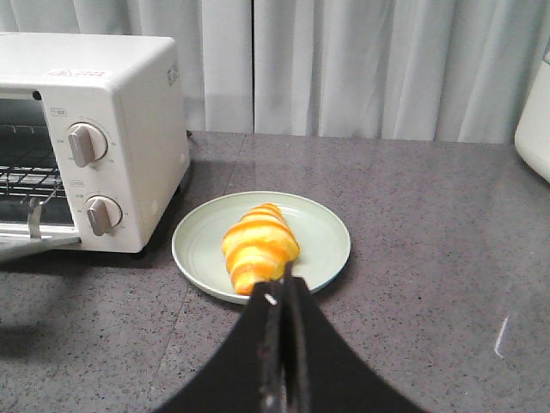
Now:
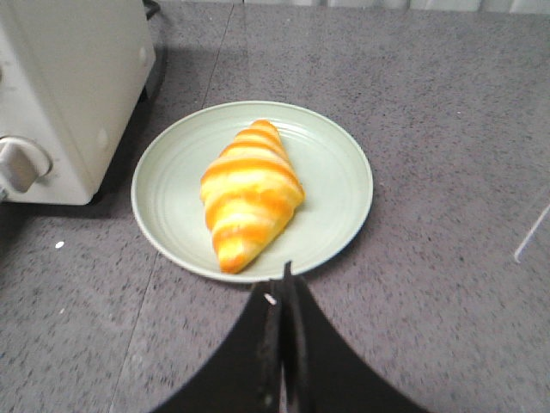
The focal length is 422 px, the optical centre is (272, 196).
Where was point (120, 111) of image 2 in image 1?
[166, 193]
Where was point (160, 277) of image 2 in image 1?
[189, 306]
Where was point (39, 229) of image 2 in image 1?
[97, 274]
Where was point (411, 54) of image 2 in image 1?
[381, 167]
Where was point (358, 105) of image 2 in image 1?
[341, 199]
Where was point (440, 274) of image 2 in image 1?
[403, 307]
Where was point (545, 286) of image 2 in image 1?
[484, 316]
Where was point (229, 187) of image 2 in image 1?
[245, 238]
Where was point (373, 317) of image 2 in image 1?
[352, 334]
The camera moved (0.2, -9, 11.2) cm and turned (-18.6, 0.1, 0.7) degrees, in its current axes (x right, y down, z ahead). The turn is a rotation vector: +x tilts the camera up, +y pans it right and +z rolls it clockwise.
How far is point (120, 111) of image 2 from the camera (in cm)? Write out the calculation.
Match in image 1: (166, 193)
Lens distortion: small
Without the rotation = (166, 193) rotated by (18.6, -0.1, -0.7) degrees = (158, 52)
Disparity in y = 52 - 111 = -59 px
Pixels from centre = 52 - 196 = -144 px
Depth = (focal length * move down - pixels from centre * move ahead) / disparity = (422 * (-9) - (-144) * 11.2) / (-59) = (-3798 - (-1612.8)) / (-59) = -2185.2 / (-59) = 37.0 cm
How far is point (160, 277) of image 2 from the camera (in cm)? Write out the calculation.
Match in image 1: (189, 306)
Lens distortion: small
Without the rotation = (189, 306) rotated by (18.6, -0.1, -0.7) degrees = (191, 168)
Disparity in y = 168 - 277 = -109 px
Pixels from centre = 168 - 196 = -28 px
Depth = (focal length * move down - pixels from centre * move ahead) / disparity = (422 * (-9) - (-28) * 11.2) / (-109) = (-3798 - (-313.6)) / (-109) = -3484.4 / (-109) = 32.0 cm
